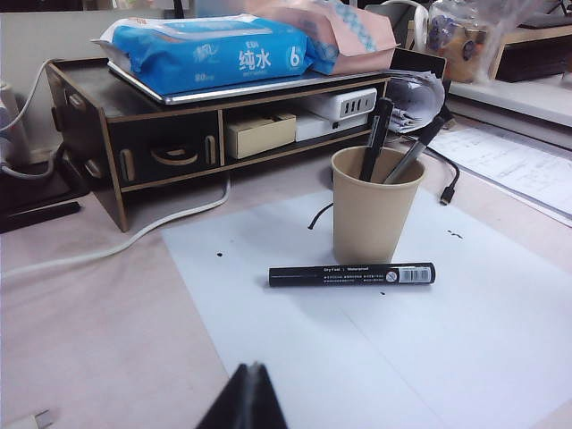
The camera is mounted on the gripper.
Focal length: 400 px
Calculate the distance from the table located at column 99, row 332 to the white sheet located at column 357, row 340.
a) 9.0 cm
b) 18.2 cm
b
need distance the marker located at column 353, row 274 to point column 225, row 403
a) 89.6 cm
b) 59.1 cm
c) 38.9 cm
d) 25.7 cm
d
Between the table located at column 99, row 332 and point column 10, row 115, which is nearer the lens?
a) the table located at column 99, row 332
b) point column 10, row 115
a
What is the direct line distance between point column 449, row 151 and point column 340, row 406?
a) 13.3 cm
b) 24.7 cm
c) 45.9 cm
c
